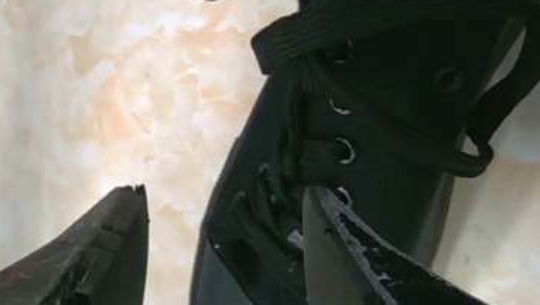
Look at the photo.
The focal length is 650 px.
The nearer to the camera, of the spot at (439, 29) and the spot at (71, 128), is the spot at (439, 29).
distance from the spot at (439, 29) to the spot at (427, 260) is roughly 8.6 centimeters
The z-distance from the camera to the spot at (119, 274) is 11.1 centimeters.
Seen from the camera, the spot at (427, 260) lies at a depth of 22.6 centimeters.
